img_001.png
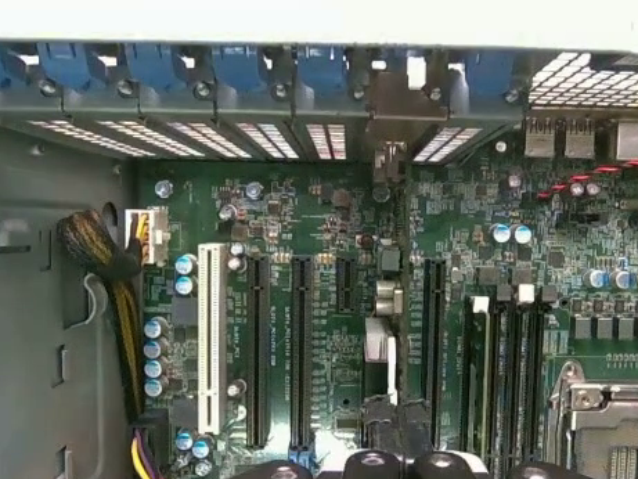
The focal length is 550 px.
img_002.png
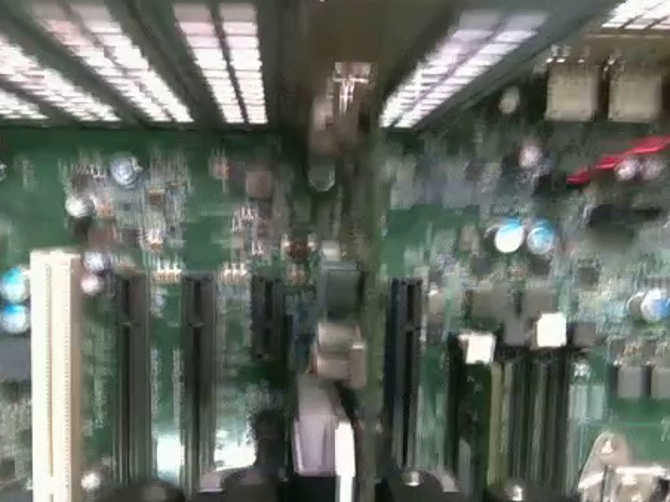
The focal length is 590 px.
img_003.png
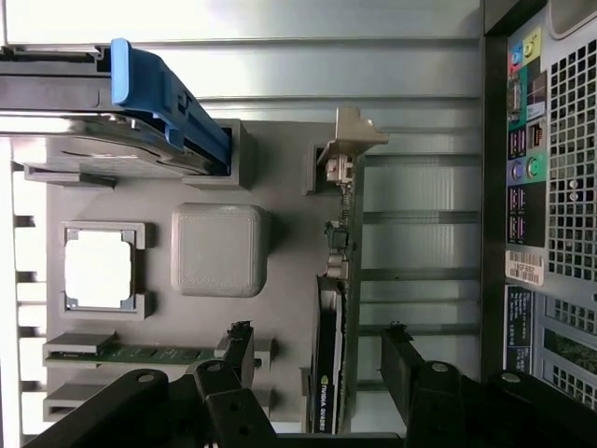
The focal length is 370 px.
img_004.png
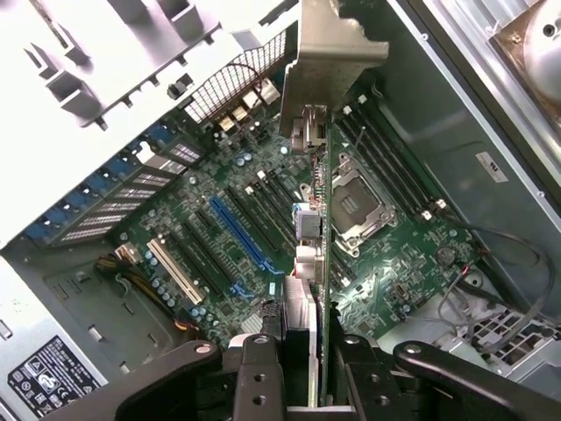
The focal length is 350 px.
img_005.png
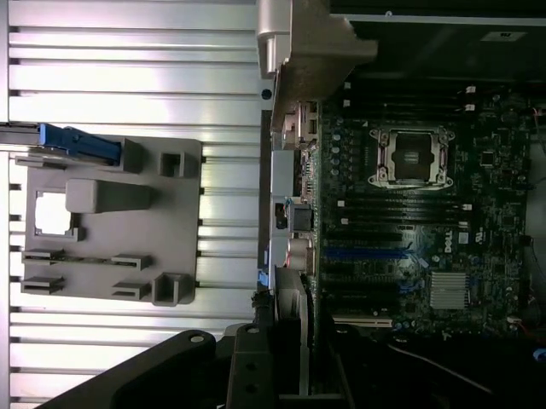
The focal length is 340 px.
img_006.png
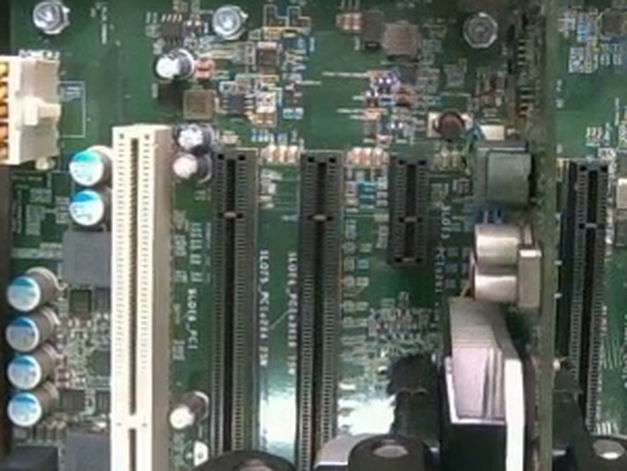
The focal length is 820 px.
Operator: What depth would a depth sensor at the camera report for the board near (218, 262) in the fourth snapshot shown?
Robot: 384 millimetres
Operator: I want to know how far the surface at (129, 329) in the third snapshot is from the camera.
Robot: 253 millimetres
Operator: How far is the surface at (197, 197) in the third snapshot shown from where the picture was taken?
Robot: 251 millimetres
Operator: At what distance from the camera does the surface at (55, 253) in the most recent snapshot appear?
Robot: 206 millimetres
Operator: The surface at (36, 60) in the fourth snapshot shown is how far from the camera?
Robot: 370 millimetres
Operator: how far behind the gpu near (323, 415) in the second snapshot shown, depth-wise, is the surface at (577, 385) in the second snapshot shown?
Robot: 64 millimetres
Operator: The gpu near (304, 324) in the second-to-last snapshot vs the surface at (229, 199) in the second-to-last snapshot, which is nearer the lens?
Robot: the gpu near (304, 324) in the second-to-last snapshot
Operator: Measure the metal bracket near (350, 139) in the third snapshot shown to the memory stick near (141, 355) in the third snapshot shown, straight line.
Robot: 197 millimetres
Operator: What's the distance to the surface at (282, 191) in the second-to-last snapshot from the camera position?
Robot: 254 millimetres
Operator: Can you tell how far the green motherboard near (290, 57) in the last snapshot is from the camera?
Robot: 192 millimetres
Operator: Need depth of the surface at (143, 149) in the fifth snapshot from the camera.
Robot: 418 millimetres
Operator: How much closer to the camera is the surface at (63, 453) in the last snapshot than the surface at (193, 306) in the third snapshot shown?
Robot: 41 millimetres
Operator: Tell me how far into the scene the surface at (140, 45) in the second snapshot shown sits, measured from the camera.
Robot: 92 millimetres
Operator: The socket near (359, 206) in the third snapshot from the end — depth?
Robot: 385 millimetres
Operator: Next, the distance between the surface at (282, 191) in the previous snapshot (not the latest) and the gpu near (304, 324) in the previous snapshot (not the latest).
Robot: 146 millimetres
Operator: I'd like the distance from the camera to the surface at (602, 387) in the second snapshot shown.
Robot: 186 millimetres
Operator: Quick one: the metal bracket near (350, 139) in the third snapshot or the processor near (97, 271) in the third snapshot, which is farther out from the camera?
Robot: the processor
